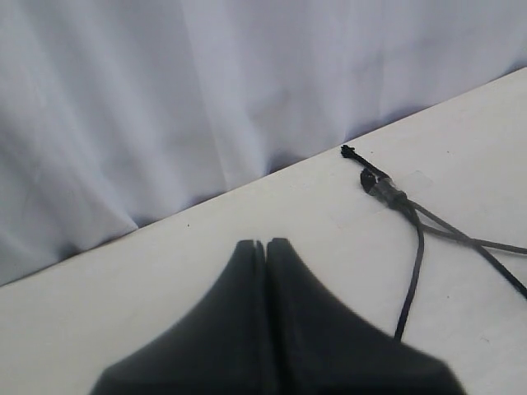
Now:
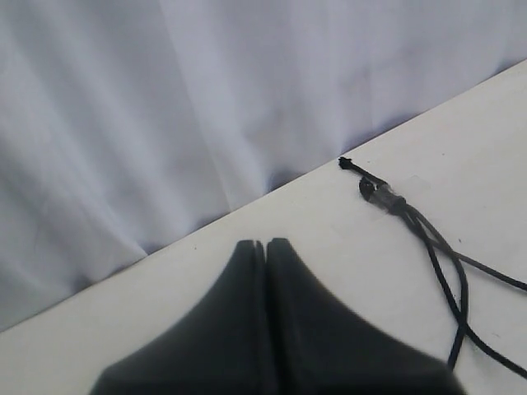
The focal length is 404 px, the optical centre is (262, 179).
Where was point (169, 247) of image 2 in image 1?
[161, 221]
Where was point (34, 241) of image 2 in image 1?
[23, 206]
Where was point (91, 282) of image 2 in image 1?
[79, 251]
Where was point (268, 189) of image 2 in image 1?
[268, 171]
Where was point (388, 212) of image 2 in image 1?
[388, 206]
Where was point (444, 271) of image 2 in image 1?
[439, 269]
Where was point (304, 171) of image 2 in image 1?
[305, 156]
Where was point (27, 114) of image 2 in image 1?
[23, 74]
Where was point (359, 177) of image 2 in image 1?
[361, 167]
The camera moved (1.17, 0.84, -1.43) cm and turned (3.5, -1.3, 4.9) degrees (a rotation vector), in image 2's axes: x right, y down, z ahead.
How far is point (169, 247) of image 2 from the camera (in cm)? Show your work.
In image 1: (161, 221)
Lens distortion: small
Corrected for the turn = (161, 221) rotated by (-3.5, 1.3, -4.9) degrees = (175, 254)
Disparity in y = 254 - 247 = 7 px, too small to triangulate
Estimated depth ~ 55.5 cm
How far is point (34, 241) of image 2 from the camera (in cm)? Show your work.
In image 1: (23, 206)
Lens distortion: small
Corrected for the turn = (23, 206) rotated by (-3.5, 1.3, -4.9) degrees = (38, 250)
Disparity in y = 250 - 241 = 9 px, too small to triangulate
Estimated depth ~ 45.6 cm
